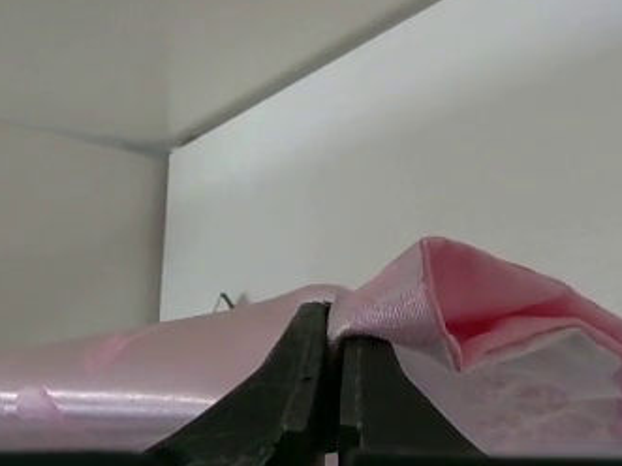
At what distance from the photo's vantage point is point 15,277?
97.6 cm

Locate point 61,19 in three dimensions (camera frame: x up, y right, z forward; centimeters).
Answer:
(20.9, -24.3, 73.8)

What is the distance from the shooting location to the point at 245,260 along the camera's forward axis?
0.89 m

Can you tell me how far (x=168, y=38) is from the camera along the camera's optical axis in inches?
30.70

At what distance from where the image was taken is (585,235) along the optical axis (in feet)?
1.71

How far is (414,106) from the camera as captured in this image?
0.69 meters

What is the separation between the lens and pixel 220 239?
0.94 meters

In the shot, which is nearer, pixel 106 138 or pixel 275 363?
pixel 275 363

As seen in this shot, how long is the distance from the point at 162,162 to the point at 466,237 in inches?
25.28

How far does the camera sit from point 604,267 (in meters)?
0.50

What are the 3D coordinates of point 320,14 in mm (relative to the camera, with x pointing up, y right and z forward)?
(217, 10, 732)

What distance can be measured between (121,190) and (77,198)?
6.5 centimetres

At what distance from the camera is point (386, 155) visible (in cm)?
70.7

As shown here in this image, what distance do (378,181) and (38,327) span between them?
1.720 ft

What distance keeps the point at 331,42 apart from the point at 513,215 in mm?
319

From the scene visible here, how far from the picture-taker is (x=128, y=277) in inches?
42.13

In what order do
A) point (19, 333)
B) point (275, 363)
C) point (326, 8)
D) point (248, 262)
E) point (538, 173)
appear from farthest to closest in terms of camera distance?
point (19, 333) > point (248, 262) > point (326, 8) > point (538, 173) > point (275, 363)

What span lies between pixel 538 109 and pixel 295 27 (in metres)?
0.29

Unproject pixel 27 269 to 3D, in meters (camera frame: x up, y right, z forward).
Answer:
(-0.047, -0.366, 0.986)

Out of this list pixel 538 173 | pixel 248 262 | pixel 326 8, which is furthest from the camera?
pixel 248 262

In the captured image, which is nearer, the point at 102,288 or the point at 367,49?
the point at 367,49

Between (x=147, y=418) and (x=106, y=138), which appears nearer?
(x=147, y=418)

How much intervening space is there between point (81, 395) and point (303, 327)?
137 mm
